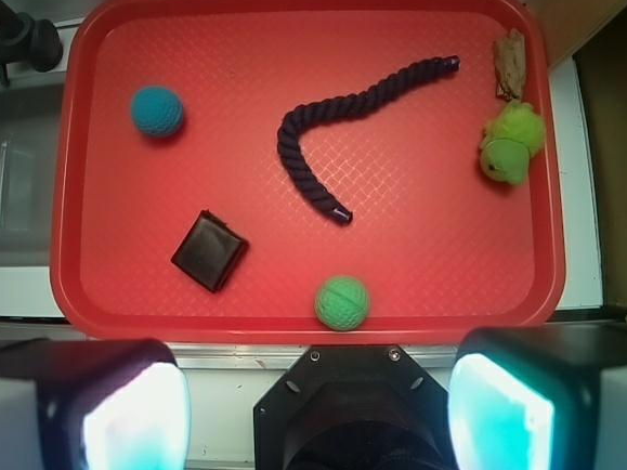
<question>What's the camera's distance to the blue ball at <157, 111> (centimeters)?</question>
<answer>26.7</answer>
<question>Could you estimate how far the tray at <408, 261> is from the camera (centimeters)?</question>
<answer>28.4</answer>
<question>How far away from the viewer does the spot at pixel <422, 229> sit (centimeters)?</question>
<answer>28.6</answer>
<question>Please report the distance between the lens and the spot at pixel <318, 47>. Use centimeters.</question>
<answer>30.1</answer>
<question>What's the distance between the spot at pixel <318, 47> and the blue ball at <157, 111> (centimeters)?</question>
<answer>14.5</answer>
<question>Need depth of the spot at pixel <340, 53> from the camera. Use centimeters.</question>
<answer>30.1</answer>
